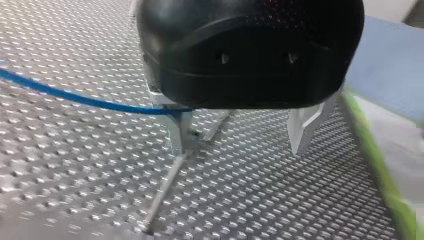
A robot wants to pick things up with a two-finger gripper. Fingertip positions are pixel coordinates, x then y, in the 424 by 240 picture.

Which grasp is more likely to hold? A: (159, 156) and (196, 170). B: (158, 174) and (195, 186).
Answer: A

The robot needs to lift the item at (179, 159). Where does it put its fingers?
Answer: [[161, 165], [184, 177]]

